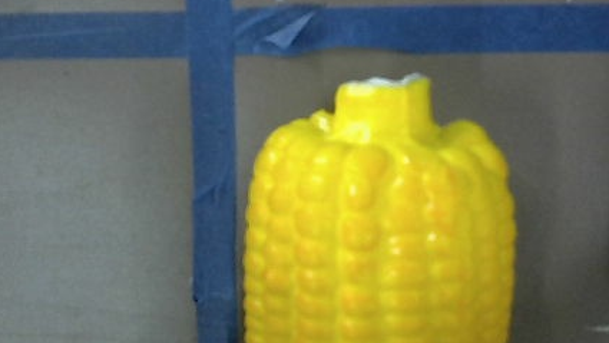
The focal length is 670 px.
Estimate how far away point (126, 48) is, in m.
0.15
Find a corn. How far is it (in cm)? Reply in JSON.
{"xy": [380, 238], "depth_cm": 10.9}
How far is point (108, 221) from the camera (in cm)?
15.7
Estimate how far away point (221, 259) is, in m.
0.16
